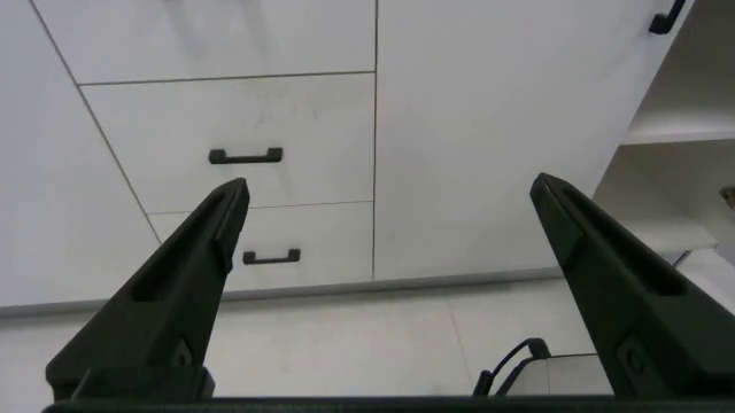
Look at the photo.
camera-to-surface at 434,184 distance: 609 millimeters
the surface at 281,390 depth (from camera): 703 millimeters
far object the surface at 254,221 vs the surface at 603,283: the surface at 254,221
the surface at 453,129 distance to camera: 544 millimeters
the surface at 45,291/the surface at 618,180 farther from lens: the surface at 618,180
